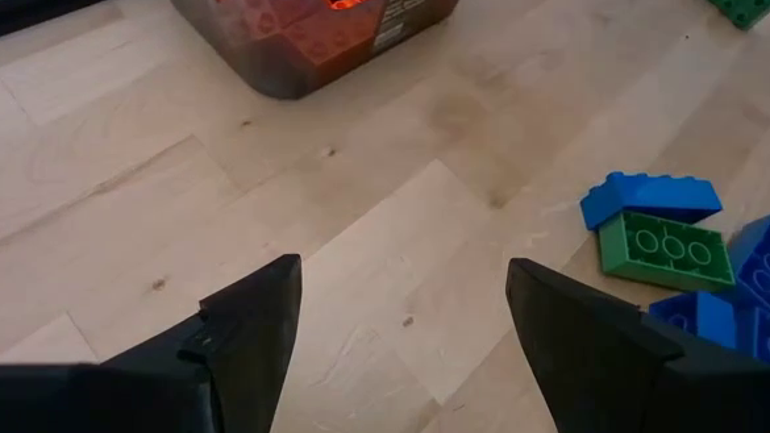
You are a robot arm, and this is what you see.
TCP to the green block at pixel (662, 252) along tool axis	5 inches
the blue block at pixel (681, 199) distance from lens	9 inches
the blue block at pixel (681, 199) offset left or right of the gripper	right: 7 inches
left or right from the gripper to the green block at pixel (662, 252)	right
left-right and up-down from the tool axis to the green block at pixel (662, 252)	right: 6 inches / down: 2 inches
